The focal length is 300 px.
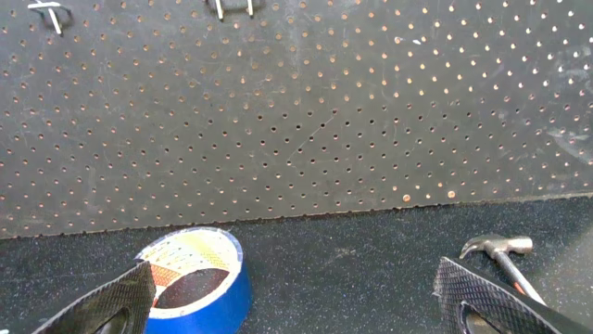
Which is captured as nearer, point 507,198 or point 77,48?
point 77,48

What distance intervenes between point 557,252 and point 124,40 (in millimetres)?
457

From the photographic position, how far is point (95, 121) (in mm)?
315

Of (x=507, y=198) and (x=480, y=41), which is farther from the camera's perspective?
(x=507, y=198)

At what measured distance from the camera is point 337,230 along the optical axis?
0.33 metres

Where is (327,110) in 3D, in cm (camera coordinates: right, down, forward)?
(3.3, -6.0, 31.1)

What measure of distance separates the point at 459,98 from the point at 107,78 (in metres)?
0.35

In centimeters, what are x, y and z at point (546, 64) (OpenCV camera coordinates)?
(24.8, -10.4, 29.7)

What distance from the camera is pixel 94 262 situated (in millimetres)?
314

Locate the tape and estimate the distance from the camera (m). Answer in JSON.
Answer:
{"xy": [190, 277], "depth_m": 0.289}

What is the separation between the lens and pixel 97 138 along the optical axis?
0.32 meters

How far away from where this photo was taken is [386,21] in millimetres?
283

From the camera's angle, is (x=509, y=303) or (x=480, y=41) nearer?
(x=509, y=303)

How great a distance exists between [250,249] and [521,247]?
0.26m

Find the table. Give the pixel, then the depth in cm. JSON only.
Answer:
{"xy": [372, 250], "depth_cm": 30.2}

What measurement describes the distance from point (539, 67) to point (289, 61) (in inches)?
9.75

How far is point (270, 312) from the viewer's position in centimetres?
25.2

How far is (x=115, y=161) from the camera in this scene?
330 mm

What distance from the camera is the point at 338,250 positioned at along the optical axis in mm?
305

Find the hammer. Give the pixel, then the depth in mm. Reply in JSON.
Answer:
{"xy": [501, 255], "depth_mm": 270}
